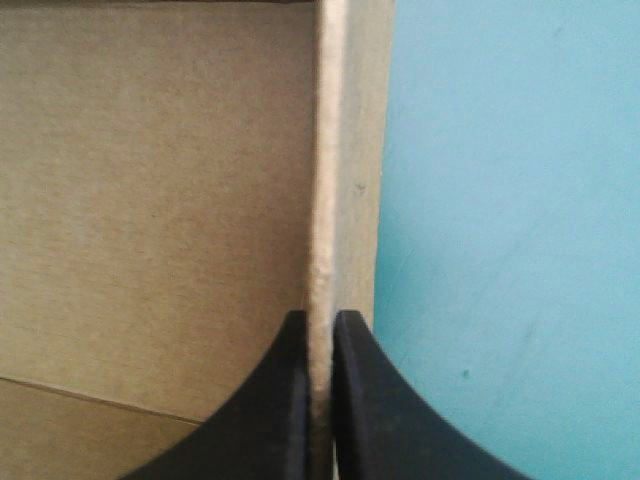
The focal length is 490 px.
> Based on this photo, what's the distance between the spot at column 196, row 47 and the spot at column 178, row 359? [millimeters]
I'd say 123 mm.
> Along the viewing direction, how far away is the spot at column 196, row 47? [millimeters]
That's 180 mm.
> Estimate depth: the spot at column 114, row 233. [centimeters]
The camera is 19.8 cm from the spot at column 114, row 233.
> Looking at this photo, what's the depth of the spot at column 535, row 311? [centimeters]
Its depth is about 25.7 cm.
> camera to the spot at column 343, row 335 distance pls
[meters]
0.104 m from the camera.
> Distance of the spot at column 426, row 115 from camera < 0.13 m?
No
